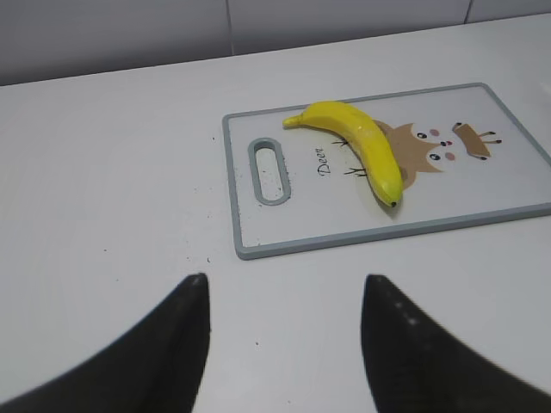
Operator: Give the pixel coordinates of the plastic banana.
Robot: (360, 147)
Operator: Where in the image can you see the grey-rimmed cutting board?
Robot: (250, 249)
